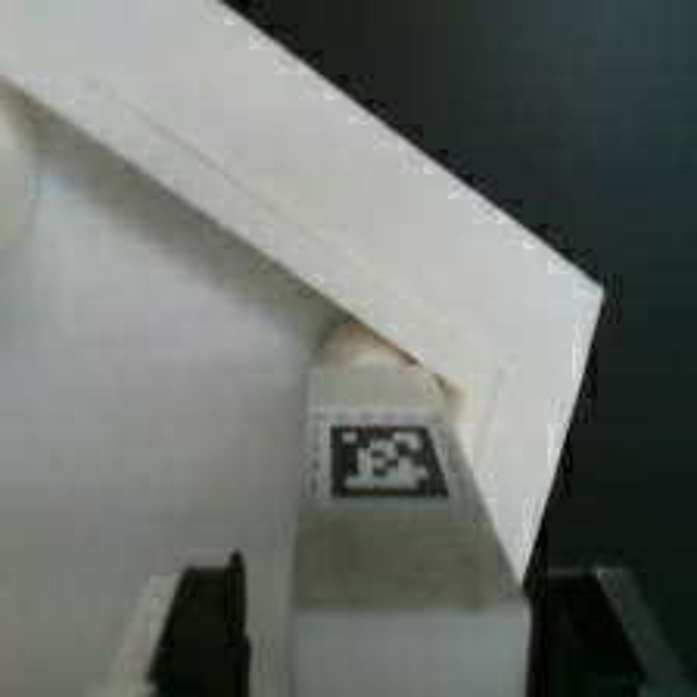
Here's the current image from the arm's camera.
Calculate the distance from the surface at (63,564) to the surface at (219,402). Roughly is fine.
About 6 centimetres.
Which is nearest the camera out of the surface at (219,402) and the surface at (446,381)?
The surface at (446,381).
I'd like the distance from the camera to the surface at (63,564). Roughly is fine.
About 15 centimetres.
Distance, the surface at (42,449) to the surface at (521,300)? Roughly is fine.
About 14 centimetres.
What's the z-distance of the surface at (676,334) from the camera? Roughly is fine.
About 16 centimetres.
